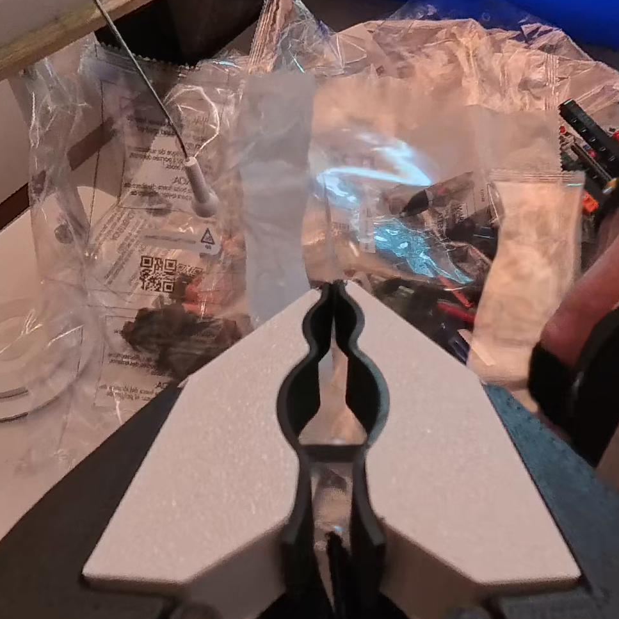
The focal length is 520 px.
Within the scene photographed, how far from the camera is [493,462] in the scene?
0.251ft

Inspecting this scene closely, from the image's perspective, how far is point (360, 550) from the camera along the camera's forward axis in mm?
75

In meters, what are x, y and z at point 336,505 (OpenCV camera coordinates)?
(0.013, 0.091, 0.230)

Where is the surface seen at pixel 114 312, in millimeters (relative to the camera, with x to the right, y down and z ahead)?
(-102, 3, 282)

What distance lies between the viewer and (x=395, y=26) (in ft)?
1.28

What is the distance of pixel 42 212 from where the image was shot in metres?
0.31

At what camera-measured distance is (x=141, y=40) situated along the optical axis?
43.2cm

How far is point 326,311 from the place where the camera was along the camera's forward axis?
0.405 feet

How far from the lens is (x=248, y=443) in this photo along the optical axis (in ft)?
0.27

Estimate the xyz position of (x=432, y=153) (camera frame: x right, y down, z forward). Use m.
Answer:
(0.073, -0.088, 0.301)

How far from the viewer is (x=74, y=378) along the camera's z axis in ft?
0.91

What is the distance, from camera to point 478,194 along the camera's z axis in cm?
28.4
